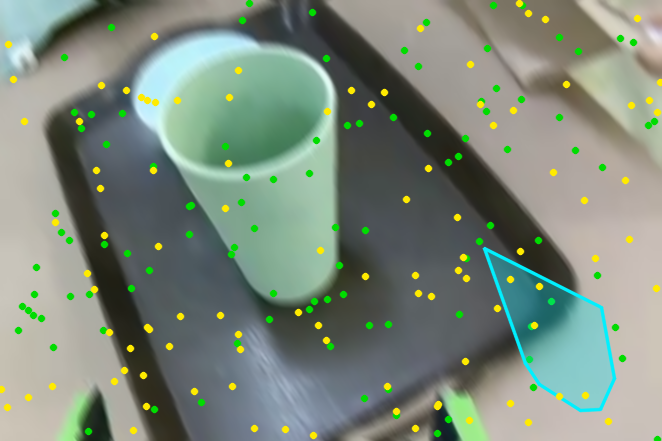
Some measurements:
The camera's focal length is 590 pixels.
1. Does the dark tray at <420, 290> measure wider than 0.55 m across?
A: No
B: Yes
A: No
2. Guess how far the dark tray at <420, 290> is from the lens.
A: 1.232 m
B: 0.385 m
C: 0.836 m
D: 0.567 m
B: 0.385 m
